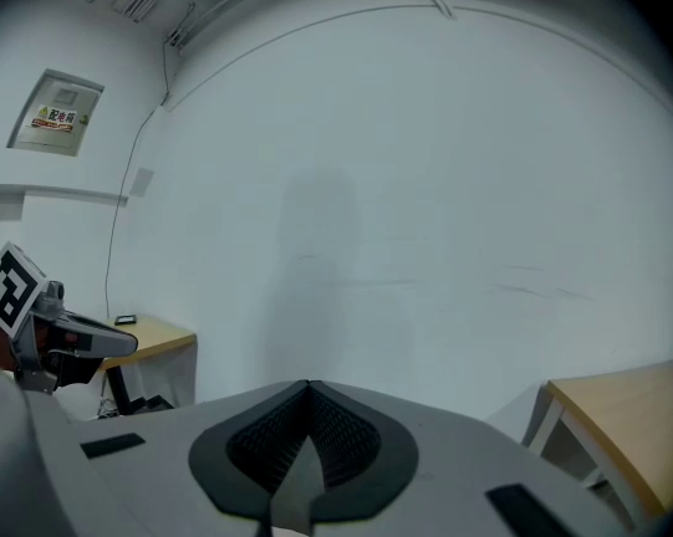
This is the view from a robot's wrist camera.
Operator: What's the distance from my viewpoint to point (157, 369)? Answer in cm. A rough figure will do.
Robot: 82
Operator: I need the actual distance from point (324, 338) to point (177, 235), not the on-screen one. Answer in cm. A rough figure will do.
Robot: 81
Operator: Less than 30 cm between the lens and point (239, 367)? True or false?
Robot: false
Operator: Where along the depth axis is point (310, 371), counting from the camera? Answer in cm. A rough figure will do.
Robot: 50
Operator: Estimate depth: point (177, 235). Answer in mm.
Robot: 688
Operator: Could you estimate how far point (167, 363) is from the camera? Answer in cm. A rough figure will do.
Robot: 77
